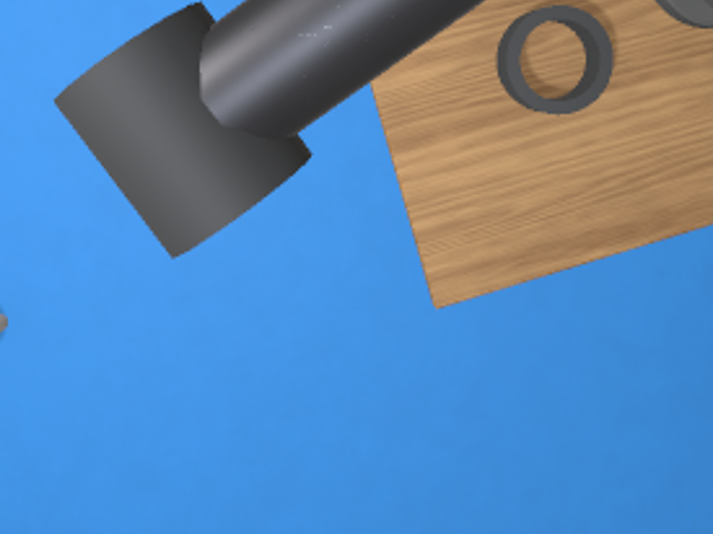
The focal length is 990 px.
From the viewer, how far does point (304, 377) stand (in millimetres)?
1851

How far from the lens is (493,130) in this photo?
0.953m

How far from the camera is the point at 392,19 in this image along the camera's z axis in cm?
49.8

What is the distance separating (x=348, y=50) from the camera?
506 mm

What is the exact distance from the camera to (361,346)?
1.845 m
